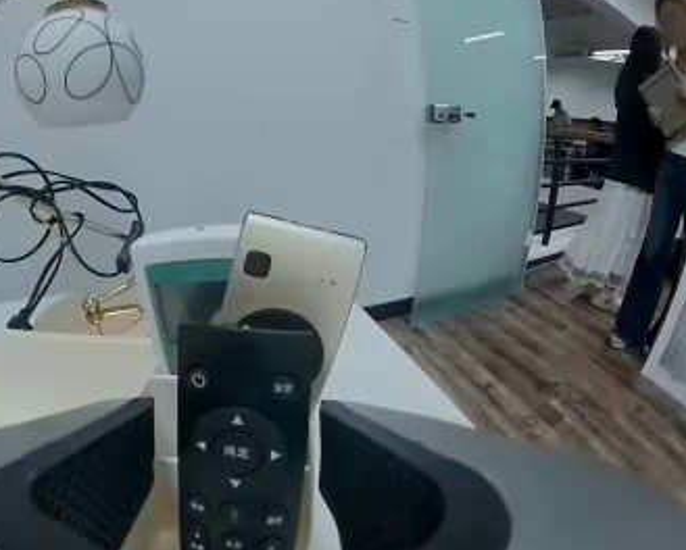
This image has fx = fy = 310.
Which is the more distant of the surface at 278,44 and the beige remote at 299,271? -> the surface at 278,44
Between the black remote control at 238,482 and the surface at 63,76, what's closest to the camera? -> the black remote control at 238,482
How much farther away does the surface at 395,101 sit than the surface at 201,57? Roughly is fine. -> 39cm
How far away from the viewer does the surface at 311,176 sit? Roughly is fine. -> 120cm
